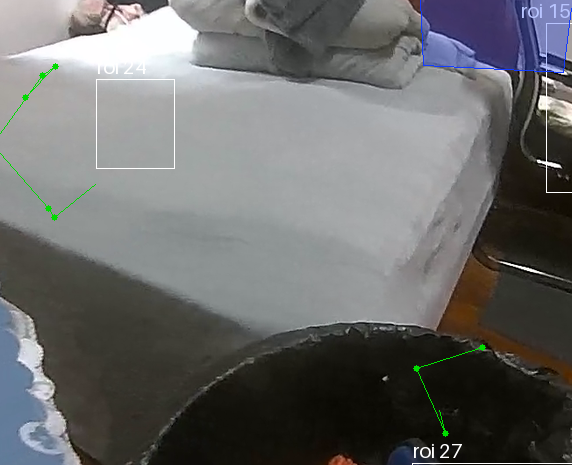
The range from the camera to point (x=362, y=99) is 1297 millimetres.
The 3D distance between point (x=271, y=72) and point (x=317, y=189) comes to 889 millimetres.
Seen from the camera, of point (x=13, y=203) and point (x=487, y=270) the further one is point (x=487, y=270).
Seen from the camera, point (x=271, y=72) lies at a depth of 1548 millimetres.
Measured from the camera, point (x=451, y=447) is 388 millimetres away.
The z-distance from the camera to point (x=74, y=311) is 668 millimetres.
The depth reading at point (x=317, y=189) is 763 millimetres.
